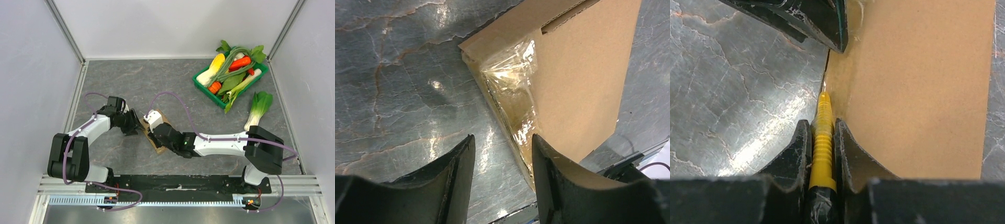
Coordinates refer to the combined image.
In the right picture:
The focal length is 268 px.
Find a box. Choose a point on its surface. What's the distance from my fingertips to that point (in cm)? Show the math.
Where the fingertips would meet: pixel (824, 128), depth ≈ 14.9 cm
Box: pixel (918, 81), depth ≈ 21.4 cm
Forward = object depth − fingertip depth = 21.4 − 14.9 = 6.5 cm
Right of the fingertips ≈ 7.5 cm
Down from the fingertips ≈ -2.9 cm
Straight-line distance = √(forward² + right² + down²) = √(6.5² + 7.5² + (-2.9)²) = 10.3 cm
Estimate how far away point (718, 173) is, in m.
0.246
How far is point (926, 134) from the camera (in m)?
0.208
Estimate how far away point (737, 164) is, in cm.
24.6
